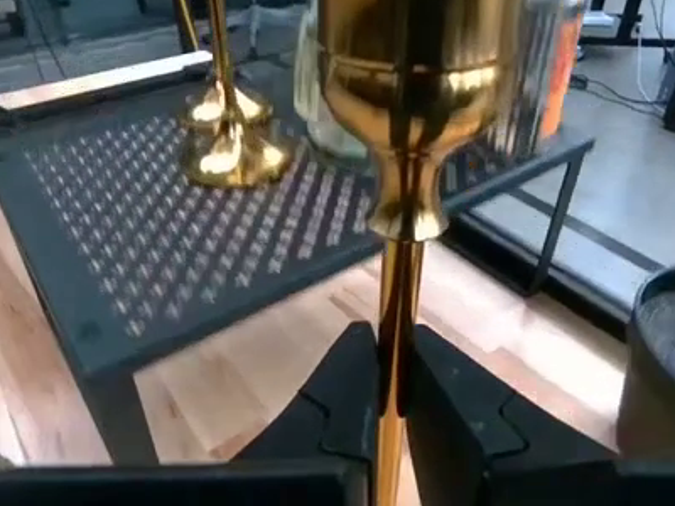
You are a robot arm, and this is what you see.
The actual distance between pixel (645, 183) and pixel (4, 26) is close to 87 inches.
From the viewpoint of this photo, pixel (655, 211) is 77 inches away.
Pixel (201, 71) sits 30 inches from the camera.
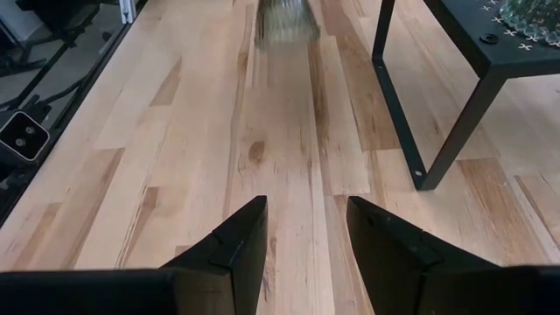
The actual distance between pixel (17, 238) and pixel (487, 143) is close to 19 inches.
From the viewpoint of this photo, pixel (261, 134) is 13 inches away.
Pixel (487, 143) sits 11 inches from the camera.
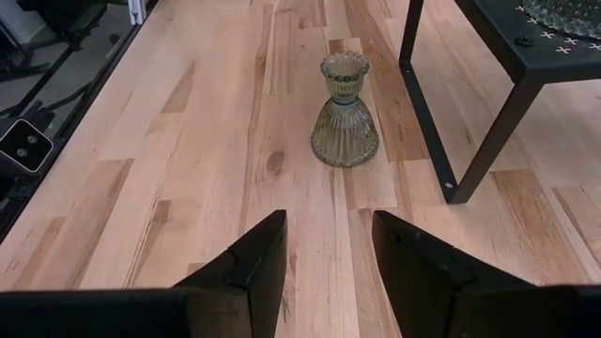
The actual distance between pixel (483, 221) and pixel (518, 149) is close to 4 inches.
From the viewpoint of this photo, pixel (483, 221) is 10 inches away.
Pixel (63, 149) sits 14 inches from the camera.
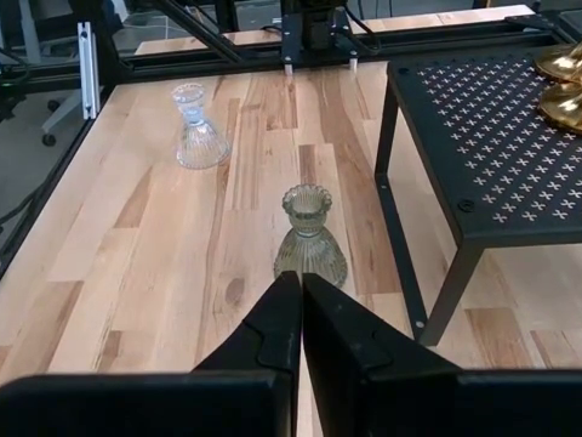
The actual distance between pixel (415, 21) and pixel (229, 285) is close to 25 inches.
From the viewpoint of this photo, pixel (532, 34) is 26 inches away.
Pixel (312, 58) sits 25 inches from the camera.
